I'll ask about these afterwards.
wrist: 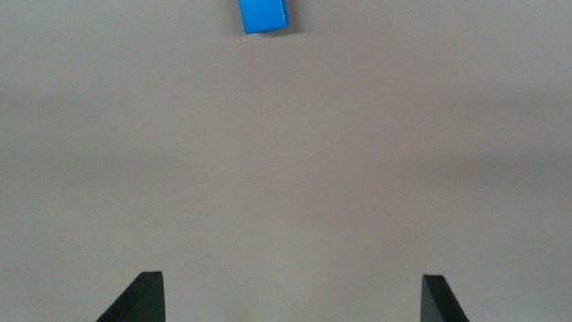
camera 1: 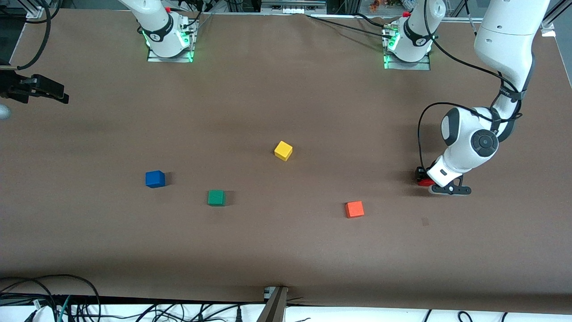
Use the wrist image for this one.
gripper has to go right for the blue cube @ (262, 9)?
nope

